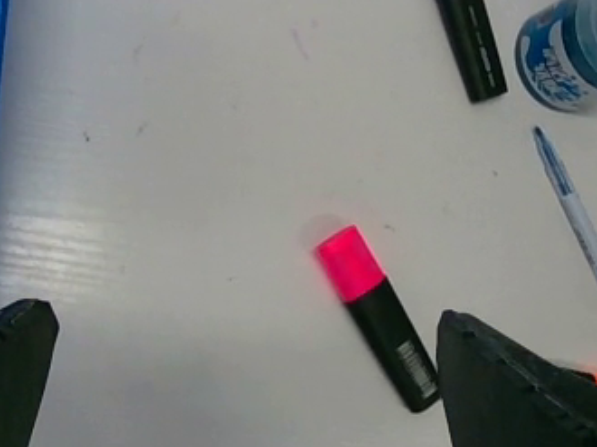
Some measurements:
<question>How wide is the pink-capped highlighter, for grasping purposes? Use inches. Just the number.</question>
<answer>1.0</answer>
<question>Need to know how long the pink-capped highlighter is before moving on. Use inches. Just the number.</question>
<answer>4.1</answer>
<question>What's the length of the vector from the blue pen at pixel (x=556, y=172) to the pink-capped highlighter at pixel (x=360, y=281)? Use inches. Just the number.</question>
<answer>6.1</answer>
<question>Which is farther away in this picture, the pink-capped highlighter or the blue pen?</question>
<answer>blue pen</answer>
